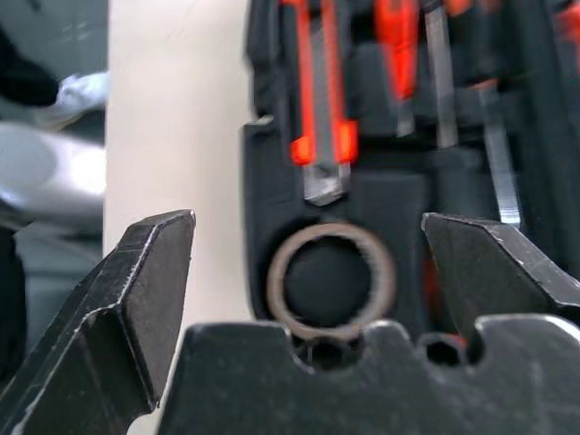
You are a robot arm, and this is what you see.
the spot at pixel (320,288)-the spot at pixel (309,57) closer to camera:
spot at pixel (320,288)
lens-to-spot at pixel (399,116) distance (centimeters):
18.2
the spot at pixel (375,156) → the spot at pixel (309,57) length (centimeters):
5.9
